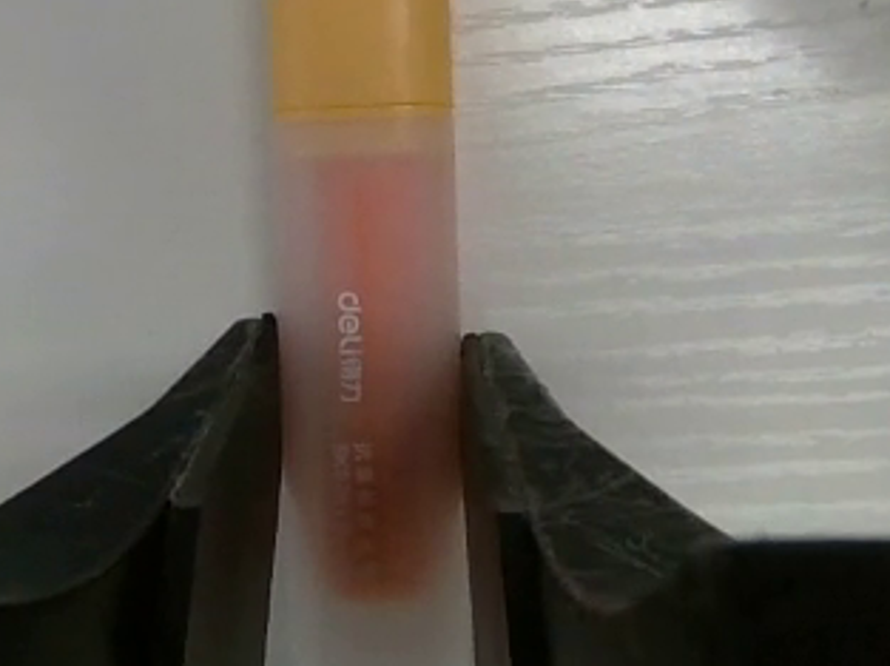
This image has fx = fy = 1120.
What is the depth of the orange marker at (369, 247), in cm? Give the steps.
Physical size ≈ 2.2 cm
Opposite edges: (279, 251), (453, 244)
Size in the image = √((453 - 279)² + (251 - 244)²) = 174 px
Depth = focal length · physical size / size in the image = 1120 · 2.2 / 174 = 14.2 cm
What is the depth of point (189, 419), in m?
0.107
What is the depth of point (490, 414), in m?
0.109
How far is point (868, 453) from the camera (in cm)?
14.6
